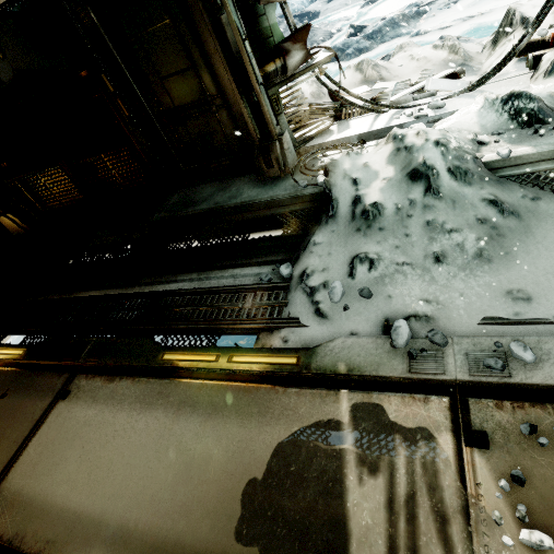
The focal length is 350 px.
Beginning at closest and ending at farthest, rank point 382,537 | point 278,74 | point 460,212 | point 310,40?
1. point 382,537
2. point 460,212
3. point 278,74
4. point 310,40

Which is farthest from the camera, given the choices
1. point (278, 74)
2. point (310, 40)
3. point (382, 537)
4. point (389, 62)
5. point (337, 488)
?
point (310, 40)

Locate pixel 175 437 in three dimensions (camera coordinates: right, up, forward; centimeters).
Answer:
(-78, -122, 276)

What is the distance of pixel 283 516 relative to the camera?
6.98 ft

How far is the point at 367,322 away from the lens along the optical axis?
2806mm

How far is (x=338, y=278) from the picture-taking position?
3.12m

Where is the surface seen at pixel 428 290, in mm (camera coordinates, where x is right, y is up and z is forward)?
(1190, -92, 2756)

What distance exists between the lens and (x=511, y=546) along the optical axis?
170 cm

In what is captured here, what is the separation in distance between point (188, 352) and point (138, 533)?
1342 millimetres

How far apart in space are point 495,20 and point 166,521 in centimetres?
1295

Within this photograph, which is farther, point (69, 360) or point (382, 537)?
point (69, 360)

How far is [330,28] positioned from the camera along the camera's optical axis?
15509 millimetres

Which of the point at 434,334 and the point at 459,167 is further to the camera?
the point at 459,167

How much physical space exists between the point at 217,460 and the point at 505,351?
6.72 ft

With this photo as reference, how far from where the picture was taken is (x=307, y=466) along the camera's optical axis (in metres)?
2.27

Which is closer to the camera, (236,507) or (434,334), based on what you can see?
(236,507)

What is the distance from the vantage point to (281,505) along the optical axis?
85.5 inches

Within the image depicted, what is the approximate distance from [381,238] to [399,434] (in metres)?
1.59

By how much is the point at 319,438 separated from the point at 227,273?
2161mm

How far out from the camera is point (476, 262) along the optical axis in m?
2.74

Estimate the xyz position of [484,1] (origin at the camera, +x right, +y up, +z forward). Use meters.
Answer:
(6.46, 8.59, 10.42)

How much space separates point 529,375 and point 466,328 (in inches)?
18.1

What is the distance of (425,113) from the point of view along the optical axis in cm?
405
